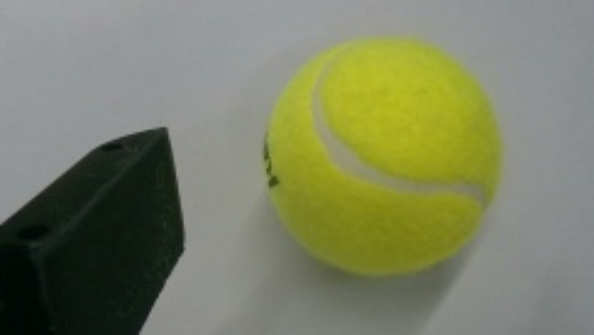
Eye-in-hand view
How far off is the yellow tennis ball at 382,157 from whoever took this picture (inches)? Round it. 5
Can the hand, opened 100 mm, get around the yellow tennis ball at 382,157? yes
